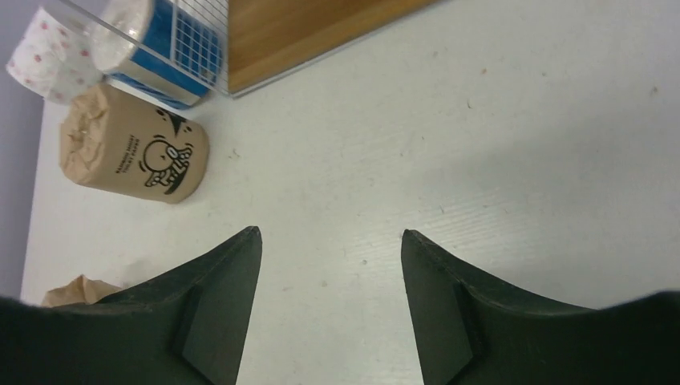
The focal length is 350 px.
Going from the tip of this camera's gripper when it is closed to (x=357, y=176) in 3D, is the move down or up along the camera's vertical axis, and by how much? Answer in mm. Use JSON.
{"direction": "up", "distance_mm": 32}

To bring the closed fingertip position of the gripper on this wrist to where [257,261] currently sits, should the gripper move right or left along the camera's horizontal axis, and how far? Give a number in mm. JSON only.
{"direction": "left", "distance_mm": 30}

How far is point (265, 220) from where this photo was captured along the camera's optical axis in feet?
1.17

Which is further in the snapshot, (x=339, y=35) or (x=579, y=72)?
(x=339, y=35)

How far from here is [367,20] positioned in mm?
327

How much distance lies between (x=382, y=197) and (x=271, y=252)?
12.7cm

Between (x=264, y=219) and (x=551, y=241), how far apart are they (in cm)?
25.3

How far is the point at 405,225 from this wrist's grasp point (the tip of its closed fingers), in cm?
14.5

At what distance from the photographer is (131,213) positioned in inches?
18.88

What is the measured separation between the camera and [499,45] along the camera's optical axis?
27.2 centimetres

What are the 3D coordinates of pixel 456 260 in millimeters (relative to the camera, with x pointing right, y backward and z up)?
(36, -106, -21)

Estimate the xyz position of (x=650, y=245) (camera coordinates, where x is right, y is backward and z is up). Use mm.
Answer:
(186, -204, -32)

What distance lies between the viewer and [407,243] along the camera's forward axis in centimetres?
14.0

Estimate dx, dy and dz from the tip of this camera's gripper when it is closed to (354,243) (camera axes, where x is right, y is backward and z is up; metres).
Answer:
(0.017, -0.153, -0.026)

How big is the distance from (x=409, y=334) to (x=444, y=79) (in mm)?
207

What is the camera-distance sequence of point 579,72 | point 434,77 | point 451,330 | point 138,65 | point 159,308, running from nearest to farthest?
point 159,308, point 451,330, point 579,72, point 434,77, point 138,65

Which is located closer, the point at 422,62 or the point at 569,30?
the point at 569,30

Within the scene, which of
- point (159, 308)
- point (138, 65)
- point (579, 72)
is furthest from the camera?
point (138, 65)

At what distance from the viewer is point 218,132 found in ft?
1.38

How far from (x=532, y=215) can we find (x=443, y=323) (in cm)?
17.9

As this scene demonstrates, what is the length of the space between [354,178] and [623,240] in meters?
0.20

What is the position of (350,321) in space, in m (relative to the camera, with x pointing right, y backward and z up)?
(0.010, -0.290, -0.108)

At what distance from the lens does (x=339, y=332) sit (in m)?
0.29

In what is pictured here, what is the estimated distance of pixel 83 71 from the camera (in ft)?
1.80

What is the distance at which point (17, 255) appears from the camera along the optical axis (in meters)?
0.65

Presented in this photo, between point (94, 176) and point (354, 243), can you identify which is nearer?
point (354, 243)

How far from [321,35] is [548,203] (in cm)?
25.7
